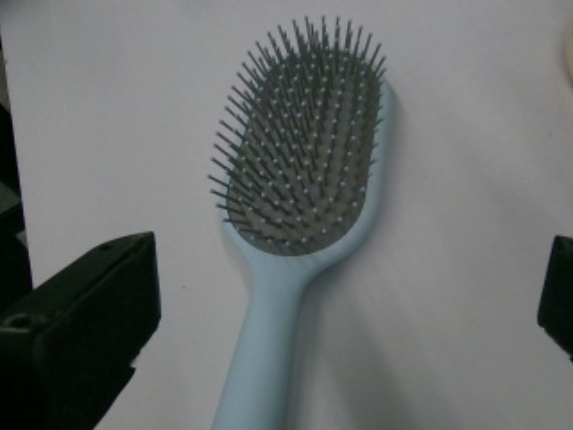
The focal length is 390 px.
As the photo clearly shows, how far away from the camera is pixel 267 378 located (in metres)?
0.14

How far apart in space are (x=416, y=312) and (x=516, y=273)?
44 millimetres

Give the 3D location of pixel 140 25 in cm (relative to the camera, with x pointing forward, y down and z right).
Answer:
(25.4, -12.1, -9.3)

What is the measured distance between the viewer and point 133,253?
81 mm

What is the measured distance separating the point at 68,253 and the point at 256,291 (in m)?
0.11

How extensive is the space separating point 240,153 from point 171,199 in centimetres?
5.5

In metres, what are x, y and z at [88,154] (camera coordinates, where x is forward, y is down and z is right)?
(0.224, -0.034, -0.111)

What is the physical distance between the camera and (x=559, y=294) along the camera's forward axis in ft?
0.24

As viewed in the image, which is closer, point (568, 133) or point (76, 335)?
point (76, 335)

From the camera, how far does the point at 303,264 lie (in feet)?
0.51

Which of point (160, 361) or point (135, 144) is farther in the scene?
point (135, 144)

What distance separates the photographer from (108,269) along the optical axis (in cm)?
7.3

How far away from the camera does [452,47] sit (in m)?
0.20

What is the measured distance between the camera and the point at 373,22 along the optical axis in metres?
0.22

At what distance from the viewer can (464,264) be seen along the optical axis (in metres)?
0.16

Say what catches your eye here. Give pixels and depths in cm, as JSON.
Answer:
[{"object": "hairbrush", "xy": [303, 169], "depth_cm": 16.3}]

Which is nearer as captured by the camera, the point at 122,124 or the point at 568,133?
the point at 568,133

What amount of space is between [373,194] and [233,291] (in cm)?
7.6
